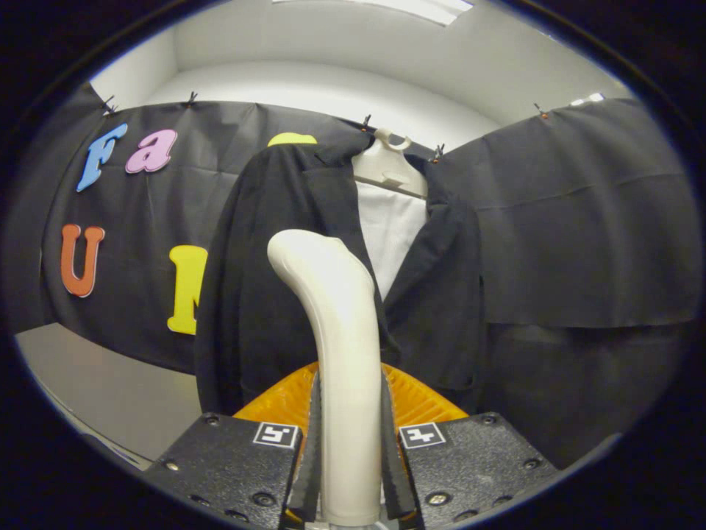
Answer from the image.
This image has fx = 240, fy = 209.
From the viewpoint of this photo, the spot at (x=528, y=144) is 18.9 inches away.
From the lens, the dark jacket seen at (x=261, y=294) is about 8.6 inches away.
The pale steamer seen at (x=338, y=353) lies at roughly 4.3 inches from the camera.
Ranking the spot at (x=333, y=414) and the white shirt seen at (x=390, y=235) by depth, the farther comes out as the white shirt seen at (x=390, y=235).
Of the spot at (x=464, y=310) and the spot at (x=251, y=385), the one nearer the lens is the spot at (x=251, y=385).
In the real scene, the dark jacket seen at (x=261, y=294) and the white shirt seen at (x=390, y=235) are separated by 6.8 inches, point to point.
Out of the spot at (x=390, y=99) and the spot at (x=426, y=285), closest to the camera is the spot at (x=426, y=285).
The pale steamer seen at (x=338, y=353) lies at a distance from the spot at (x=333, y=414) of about 1.4 inches.
